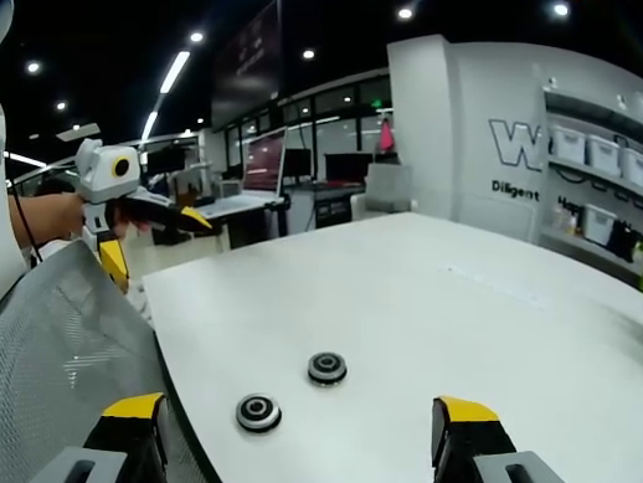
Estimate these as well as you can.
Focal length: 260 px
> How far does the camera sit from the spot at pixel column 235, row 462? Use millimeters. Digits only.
156
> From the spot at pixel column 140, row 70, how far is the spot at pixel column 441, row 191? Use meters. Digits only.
3.663
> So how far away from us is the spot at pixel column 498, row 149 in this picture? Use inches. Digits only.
75.7
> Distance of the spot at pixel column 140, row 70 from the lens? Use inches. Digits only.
83.7
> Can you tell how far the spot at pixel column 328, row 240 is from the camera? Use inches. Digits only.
30.7
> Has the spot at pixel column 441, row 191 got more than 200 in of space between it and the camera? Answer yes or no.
No.
